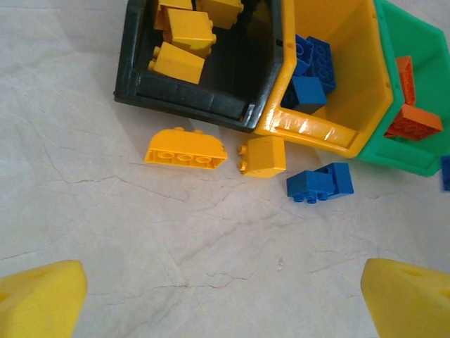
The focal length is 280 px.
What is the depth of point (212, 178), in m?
0.251
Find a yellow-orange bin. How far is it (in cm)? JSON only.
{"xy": [316, 130], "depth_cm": 26.2}
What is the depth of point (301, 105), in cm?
27.8
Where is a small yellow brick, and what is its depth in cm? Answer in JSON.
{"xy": [264, 156], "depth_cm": 24.8}
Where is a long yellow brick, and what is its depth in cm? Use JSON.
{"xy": [186, 149], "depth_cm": 21.3}
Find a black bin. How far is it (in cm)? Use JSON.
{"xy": [211, 105], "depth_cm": 23.0}
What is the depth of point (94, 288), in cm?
19.1
